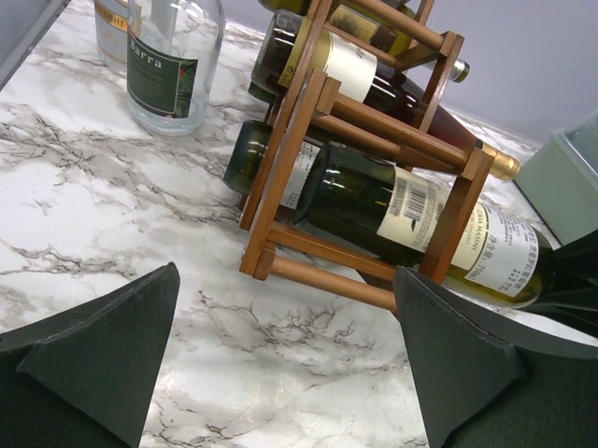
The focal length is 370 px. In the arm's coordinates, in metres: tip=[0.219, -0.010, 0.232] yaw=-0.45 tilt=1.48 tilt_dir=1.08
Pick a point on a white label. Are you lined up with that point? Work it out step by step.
White label: pixel (351, 65)
Where the gripper would land if lowered straight down: (199, 383)
Gap right in the image ≈ 0.071 m
Gap up in the image ≈ 0.245 m
Image right, in the arm's axes = (cos(yaw), sin(yaw)) = (cos(-0.45), sin(-0.45)) = (0.900, -0.435)
Image up, in the arm's axes = (-sin(yaw), cos(yaw)) = (0.435, 0.900)
Move = gap right × image right + gap up × image up = 0.071 × (0.900, -0.435) + 0.245 × (0.435, 0.900) = (0.170, 0.190) m
Goal = tip + move = (0.219, -0.010) + (0.170, 0.190) = (0.389, 0.180) m
Distance to move = √(0.170² + 0.190²) = 0.255 m
Lined up (within 0.02 m)? 0.255 ≥ 0.02, so no
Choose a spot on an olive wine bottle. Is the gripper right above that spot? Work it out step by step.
Olive wine bottle: pixel (358, 198)
Where the gripper would land if lowered straight down: (199, 383)
Gap right in the image ≈ 0.067 m
Gap up in the image ≈ 0.092 m
Image right, in the arm's axes = (cos(yaw), sin(yaw)) = (cos(-0.45), sin(-0.45)) = (0.900, -0.435)
Image up, in the arm's axes = (-sin(yaw), cos(yaw)) = (0.435, 0.900)
Move = gap right × image right + gap up × image up = 0.067 × (0.900, -0.435) + 0.092 × (0.435, 0.900) = (0.100, 0.054) m
Goal = tip + move = (0.219, -0.010) + (0.100, 0.054) = (0.319, 0.044) m
Distance to move = √(0.100² + 0.054²) = 0.114 m
Lined up (within 0.02 m)? 0.114 ≥ 0.02, so no
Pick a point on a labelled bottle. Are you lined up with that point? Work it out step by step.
Labelled bottle: pixel (175, 35)
Where the gripper would land if lowered straight down: (199, 383)
Gap right in the image ≈ -0.087 m
Gap up in the image ≈ 0.275 m
Image right, in the arm's axes = (cos(yaw), sin(yaw)) = (cos(-0.45), sin(-0.45)) = (0.900, -0.435)
Image up, in the arm's axes = (-sin(yaw), cos(yaw)) = (0.435, 0.900)
Move = gap right × image right + gap up × image up = -0.087 × (0.900, -0.435) + 0.275 × (0.435, 0.900) = (0.041, 0.285) m
Goal = tip + move = (0.219, -0.010) + (0.041, 0.285) = (0.260, 0.275) m
Distance to move = √(0.041² + 0.285²) = 0.288 m
Lined up (within 0.02 m)? 0.288 ≥ 0.02, so no
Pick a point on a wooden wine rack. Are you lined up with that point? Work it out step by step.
Wooden wine rack: pixel (312, 100)
Where the gripper would land if lowered straight down: (199, 383)
Gap right in the image ≈ 0.010 m
Gap up in the image ≈ 0.107 m
Image right, in the arm's axes = (cos(yaw), sin(yaw)) = (cos(-0.45), sin(-0.45)) = (0.900, -0.435)
Image up, in the arm's axes = (-sin(yaw), cos(yaw)) = (0.435, 0.900)
Move = gap right × image right + gap up × image up = 0.010 × (0.900, -0.435) + 0.107 × (0.435, 0.900) = (0.056, 0.092) m
Goal = tip + move = (0.219, -0.010) + (0.056, 0.092) = (0.275, 0.082) m
Distance to move = √(0.056² + 0.092²) = 0.108 m
Lined up (within 0.02 m)? 0.108 ≥ 0.02, so no
